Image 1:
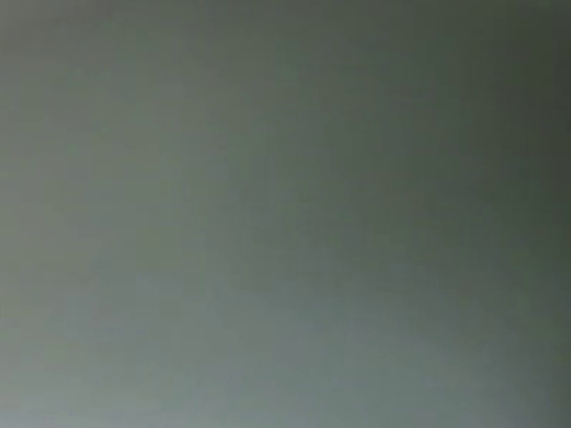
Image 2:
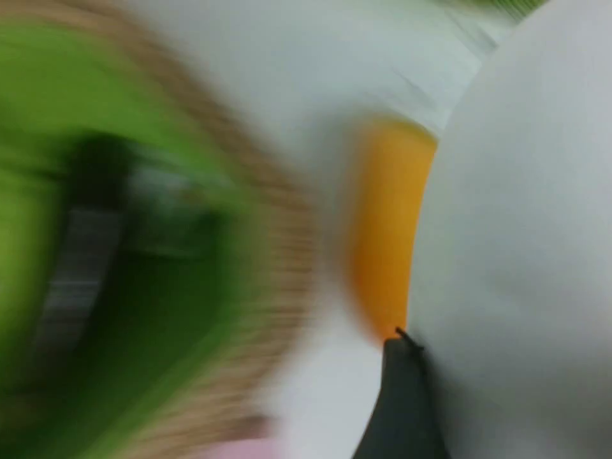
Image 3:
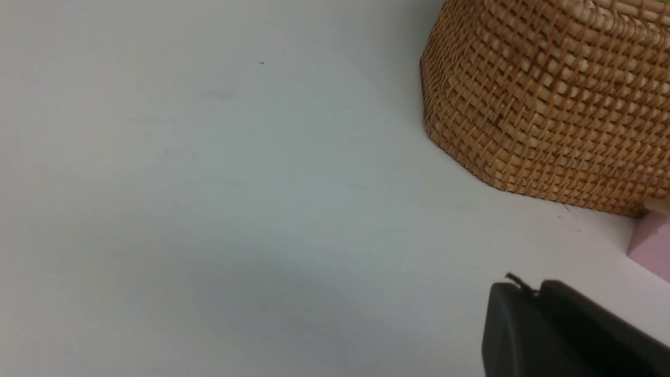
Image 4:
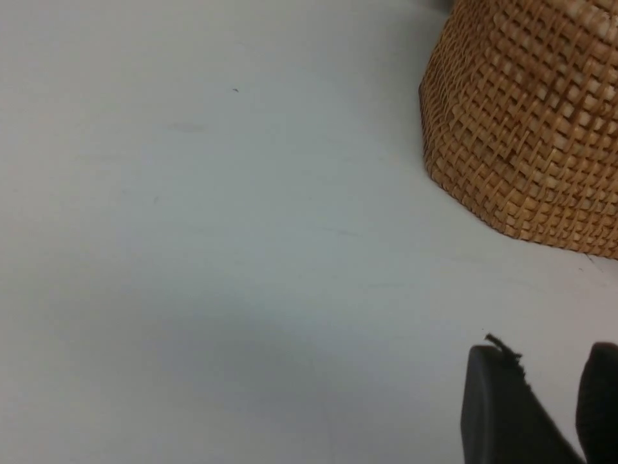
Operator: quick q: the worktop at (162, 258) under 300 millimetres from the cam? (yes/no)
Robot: Yes.
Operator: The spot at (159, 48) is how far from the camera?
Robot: Approximately 350 millimetres.
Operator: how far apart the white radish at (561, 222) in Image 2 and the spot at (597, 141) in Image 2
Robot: Approximately 13 millimetres.
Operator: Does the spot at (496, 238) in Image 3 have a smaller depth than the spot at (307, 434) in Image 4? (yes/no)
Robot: No.
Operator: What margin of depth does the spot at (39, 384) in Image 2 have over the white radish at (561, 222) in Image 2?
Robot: Approximately 168 millimetres.
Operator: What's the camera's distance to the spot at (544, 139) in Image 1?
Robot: Approximately 122 millimetres.
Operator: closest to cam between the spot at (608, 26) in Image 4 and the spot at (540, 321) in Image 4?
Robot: The spot at (608, 26) in Image 4.
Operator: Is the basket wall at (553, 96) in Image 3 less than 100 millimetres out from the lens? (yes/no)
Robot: No.
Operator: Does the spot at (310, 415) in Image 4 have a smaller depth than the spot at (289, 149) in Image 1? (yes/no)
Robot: No.
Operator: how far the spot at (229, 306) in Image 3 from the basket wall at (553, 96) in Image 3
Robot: Approximately 192 millimetres.
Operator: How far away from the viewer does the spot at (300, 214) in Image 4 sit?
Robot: Approximately 280 millimetres.
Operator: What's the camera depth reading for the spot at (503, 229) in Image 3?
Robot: Approximately 287 millimetres.
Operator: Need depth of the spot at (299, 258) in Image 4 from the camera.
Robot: Approximately 260 millimetres.
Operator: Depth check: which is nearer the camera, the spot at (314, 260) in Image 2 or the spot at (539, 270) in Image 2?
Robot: The spot at (539, 270) in Image 2.
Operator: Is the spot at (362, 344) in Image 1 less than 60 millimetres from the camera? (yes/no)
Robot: No.
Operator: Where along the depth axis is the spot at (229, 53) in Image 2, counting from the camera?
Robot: Approximately 306 millimetres.
